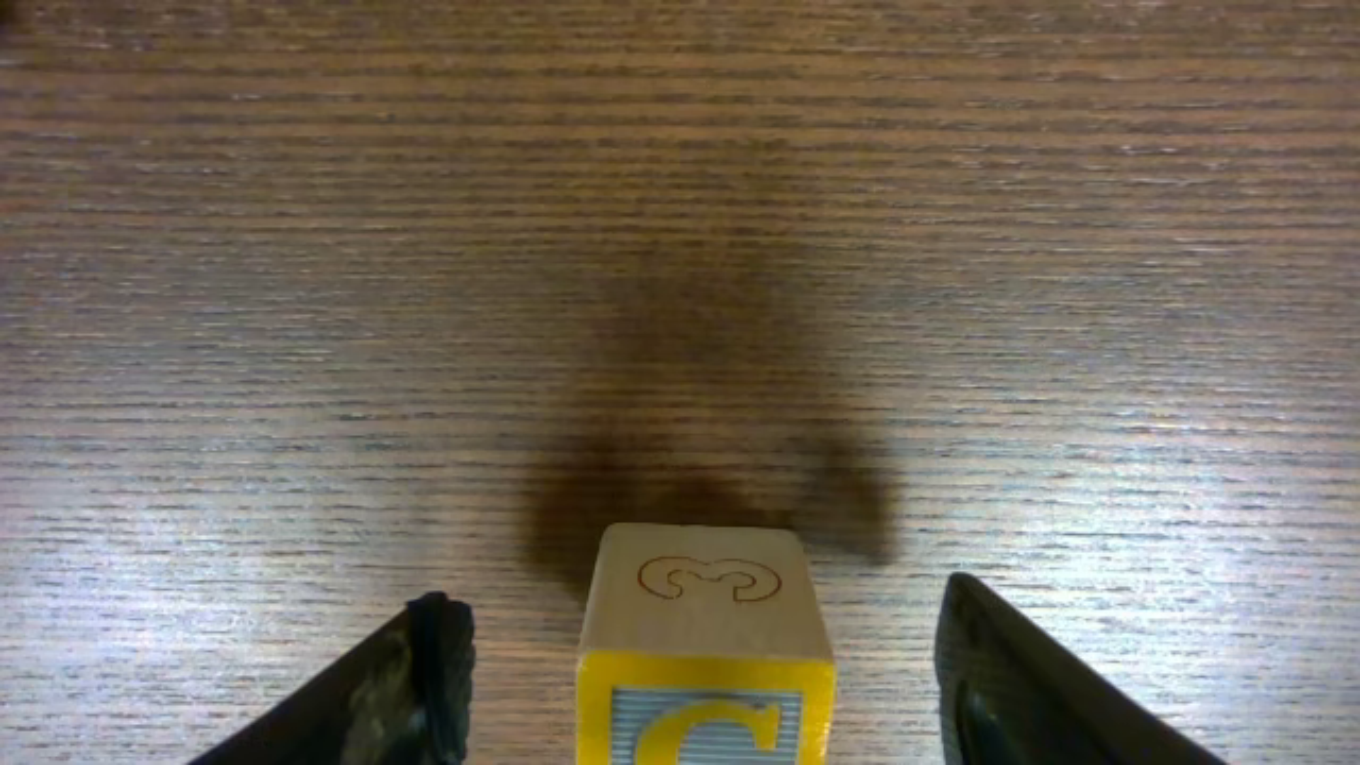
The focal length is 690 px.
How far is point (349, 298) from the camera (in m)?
0.10
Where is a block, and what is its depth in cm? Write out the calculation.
Location: (706, 666)
Endpoints: (581, 643), (827, 643)
Size in the image = 827 − 581 = 246 px
Real size ≈ 2.9 cm
Distance from the camera = focal length × real size ÷ size in the image = 690 × 2.9 ÷ 246 = 8.1 cm
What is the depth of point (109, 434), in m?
0.10
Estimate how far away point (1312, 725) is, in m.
0.12
